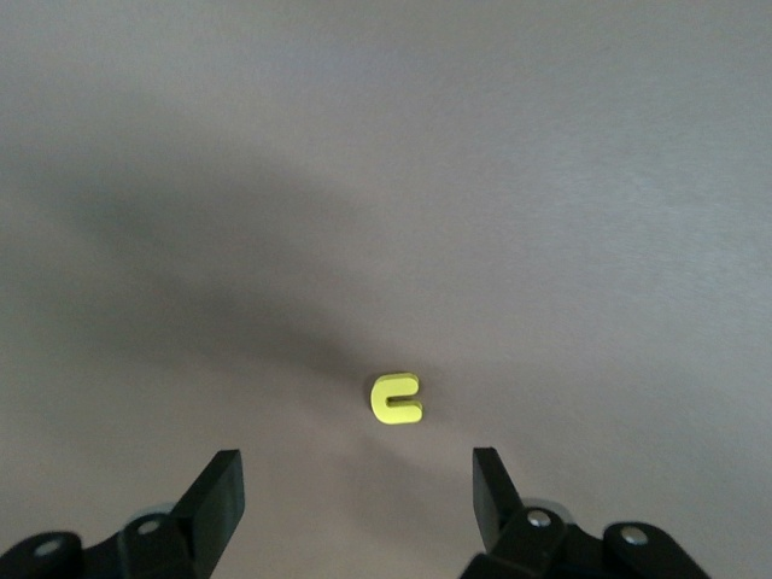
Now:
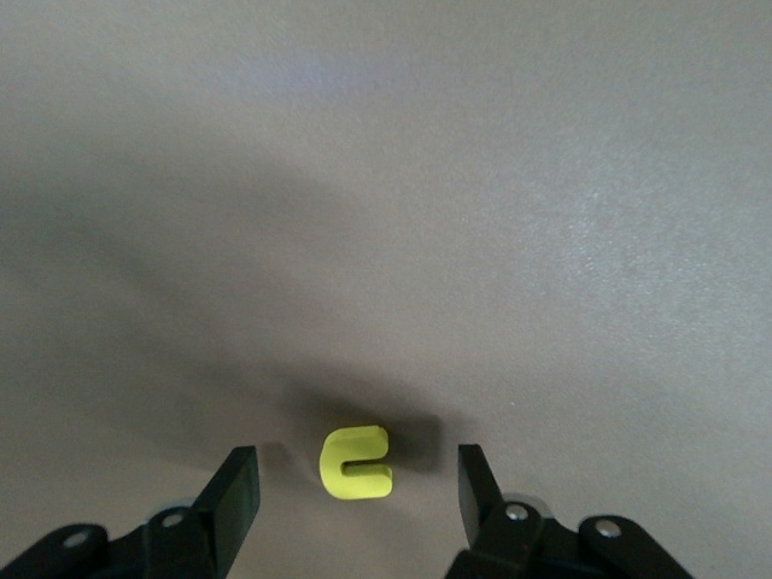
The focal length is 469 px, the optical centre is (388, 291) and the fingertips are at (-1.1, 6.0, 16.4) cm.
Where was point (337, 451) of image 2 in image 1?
[383, 389]
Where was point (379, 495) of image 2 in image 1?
[412, 420]
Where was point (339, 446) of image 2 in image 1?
[384, 386]
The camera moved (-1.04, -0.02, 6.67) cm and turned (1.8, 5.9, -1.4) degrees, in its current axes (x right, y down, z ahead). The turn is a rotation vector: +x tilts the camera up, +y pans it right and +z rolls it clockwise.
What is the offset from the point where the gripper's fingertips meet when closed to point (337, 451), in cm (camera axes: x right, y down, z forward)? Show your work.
Same point in image 1: (383, 389)
Lens distortion: small
With the camera's turn undone = (383, 389) rotated by (-1.8, -5.9, 1.4) degrees = (332, 404)
Shift in y = 404 - 451 = -47 px
Pixels from centre = 404 - 291 = 113 px
Depth = (focal length * move down - pixels from centre * move ahead) / shift = (469 * (-0.02) - 113 * 6.67) / (-47) = (-9.38 - 753.71) / (-47) = -763.09 / (-47) = 16.2 cm
Right of the camera = (x - centre x) * depth / focal length = (337 - 388) * 16.2 / 469 = -1.8 cm
Down from the camera = (y - centre y) * depth / focal length = (451 - 291) * 16.2 / 469 = 5.5 cm
From the fingertips = (right, down, depth) - fingertips = (-1.8, 5.5, 16.2) - (-1.1, 6.0, 16.4) = (-0.7, -0.5, -0.2) cm
Between the fingers? yes
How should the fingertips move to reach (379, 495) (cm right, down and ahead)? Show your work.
Same point in image 1: (412, 420)
Lens distortion: small
With the camera's turn undone = (412, 420) rotated by (-1.8, -5.9, 1.4) degrees = (360, 436)
Shift in y = 436 - 495 = -59 px
Pixels from centre = 436 - 291 = 145 px
Depth = (focal length * move down - pixels from centre * move ahead) / shift = (469 * (-0.02) - 145 * 6.67) / (-59) = (-9.38 - 967.15) / (-59) = -976.53 / (-59) = 16.6 cm
Right of the camera = (x - centre x) * depth / focal length = (379 - 388) * 16.6 / 469 = -0.3 cm
Down from the camera = (y - centre y) * depth / focal length = (495 - 291) * 16.6 / 469 = 7.2 cm
From the fingertips = (right, down, depth) - fingertips = (-0.3, 7.2, 16.6) - (-1.1, 6.0, 16.4) = (0.8, 1.2, 0.2) cm
Between the fingers? maybe
